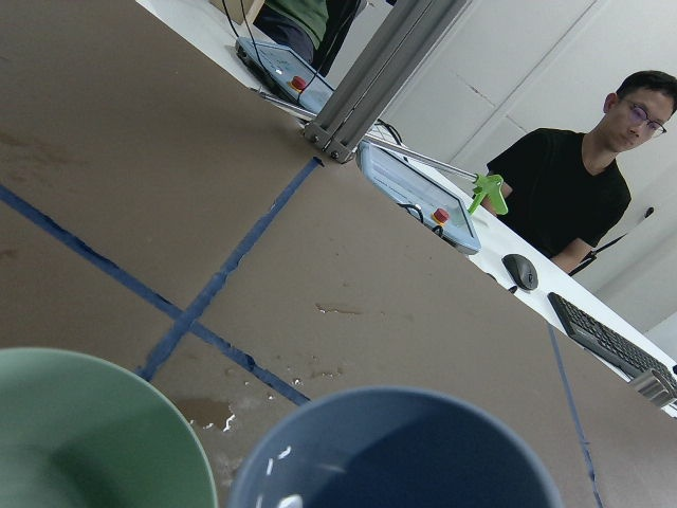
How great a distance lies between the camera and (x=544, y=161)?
64.11 inches

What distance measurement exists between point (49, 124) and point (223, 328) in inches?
7.79

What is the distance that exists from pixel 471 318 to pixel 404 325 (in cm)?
13.5

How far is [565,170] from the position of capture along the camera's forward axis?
1644mm

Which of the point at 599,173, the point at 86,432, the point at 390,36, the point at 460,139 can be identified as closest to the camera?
the point at 86,432

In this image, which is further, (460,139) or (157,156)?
(460,139)

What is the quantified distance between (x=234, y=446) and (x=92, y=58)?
1.247ft

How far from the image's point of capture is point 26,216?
28.4 centimetres

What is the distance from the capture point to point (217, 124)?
510 millimetres

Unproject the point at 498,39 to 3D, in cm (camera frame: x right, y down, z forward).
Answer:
(73.1, -97.9, 224.8)

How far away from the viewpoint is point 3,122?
32.5cm

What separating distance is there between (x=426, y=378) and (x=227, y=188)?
0.788ft

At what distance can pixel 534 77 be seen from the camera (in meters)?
2.293

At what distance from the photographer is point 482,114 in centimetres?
240.5

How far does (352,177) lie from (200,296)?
34.5 centimetres

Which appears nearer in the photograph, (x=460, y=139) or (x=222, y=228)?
(x=222, y=228)

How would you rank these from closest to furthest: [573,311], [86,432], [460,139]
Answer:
[86,432]
[573,311]
[460,139]

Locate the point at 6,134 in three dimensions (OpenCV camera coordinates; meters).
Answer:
(-0.218, -0.077, 0.319)

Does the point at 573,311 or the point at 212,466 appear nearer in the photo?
the point at 212,466

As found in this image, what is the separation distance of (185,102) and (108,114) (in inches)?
4.35

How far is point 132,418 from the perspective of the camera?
0.672 ft

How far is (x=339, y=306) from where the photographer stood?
413 millimetres

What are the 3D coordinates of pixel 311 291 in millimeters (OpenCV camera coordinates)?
(-23, 32, 403)
